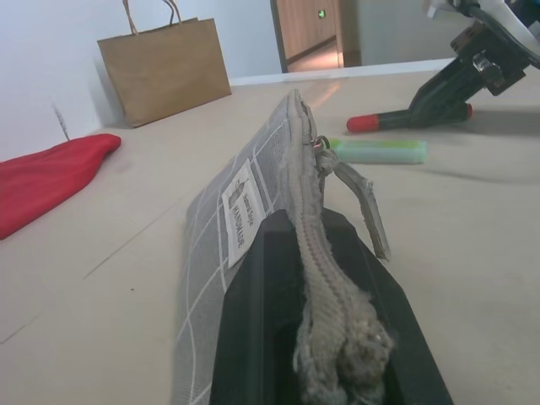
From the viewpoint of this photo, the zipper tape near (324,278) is 2.4 inches away.
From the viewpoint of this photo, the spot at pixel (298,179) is 3.4 inches away.
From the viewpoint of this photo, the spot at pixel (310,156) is 3.9 inches away.
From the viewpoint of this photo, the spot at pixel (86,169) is 16.7 inches away.
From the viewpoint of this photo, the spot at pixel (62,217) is 13.4 inches away.
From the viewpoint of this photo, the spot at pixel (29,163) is 16.6 inches away.
